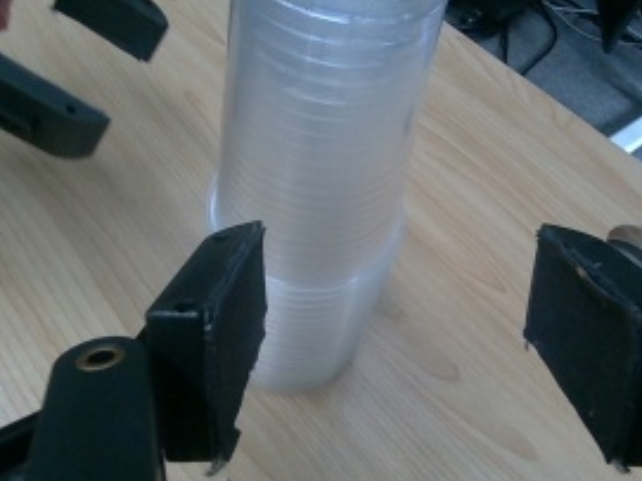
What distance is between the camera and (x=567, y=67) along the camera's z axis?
1540mm

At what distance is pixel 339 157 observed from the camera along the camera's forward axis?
13.8 cm

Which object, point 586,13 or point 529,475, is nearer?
point 529,475

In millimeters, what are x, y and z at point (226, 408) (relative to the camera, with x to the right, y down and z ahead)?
(-14, 25, 77)

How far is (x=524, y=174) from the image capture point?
35.7 cm

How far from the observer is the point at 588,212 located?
1.124 feet

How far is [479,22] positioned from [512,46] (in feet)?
0.42

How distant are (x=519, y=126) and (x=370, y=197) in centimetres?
28.1

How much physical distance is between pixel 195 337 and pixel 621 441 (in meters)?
0.06

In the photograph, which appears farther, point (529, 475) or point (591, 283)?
point (529, 475)

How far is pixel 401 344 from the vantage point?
26.6 centimetres

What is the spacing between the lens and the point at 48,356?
0.789 ft

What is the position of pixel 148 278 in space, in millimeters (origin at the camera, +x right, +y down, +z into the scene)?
(-89, 20, 271)

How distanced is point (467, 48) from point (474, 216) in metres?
0.19

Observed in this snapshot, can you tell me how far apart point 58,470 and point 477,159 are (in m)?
0.35

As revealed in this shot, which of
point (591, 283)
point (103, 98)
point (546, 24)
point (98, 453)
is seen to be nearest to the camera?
point (98, 453)

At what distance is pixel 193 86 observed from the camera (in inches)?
14.35

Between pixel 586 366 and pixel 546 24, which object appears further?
pixel 546 24

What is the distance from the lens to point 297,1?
0.11 metres

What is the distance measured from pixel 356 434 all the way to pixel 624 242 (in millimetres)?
225

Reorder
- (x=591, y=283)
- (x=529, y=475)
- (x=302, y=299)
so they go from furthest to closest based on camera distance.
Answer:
(x=529, y=475), (x=302, y=299), (x=591, y=283)

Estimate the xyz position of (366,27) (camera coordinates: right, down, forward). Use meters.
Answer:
(0.010, -0.047, 0.112)

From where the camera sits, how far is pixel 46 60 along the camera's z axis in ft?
1.18
